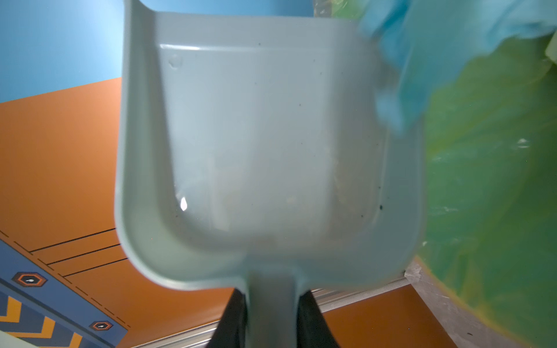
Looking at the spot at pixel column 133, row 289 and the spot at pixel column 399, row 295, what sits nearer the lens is the spot at pixel column 133, row 289.
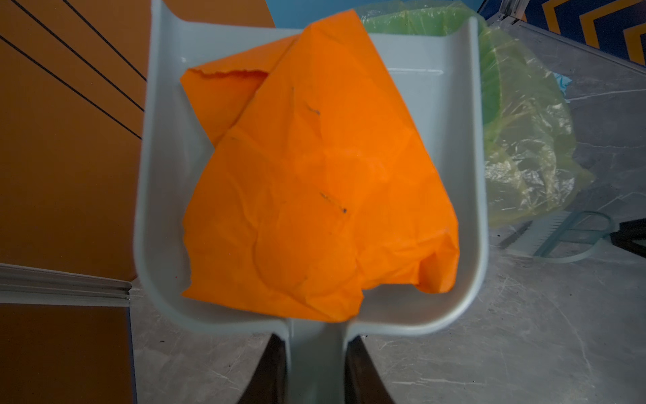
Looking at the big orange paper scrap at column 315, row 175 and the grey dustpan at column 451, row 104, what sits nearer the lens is the big orange paper scrap.
